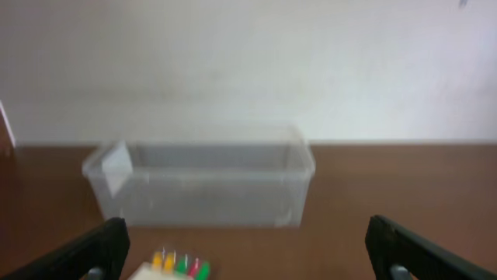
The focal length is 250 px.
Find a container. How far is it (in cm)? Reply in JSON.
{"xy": [214, 183], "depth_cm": 33.5}
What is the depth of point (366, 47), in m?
0.57
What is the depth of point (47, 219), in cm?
38.6
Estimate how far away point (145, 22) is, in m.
0.54
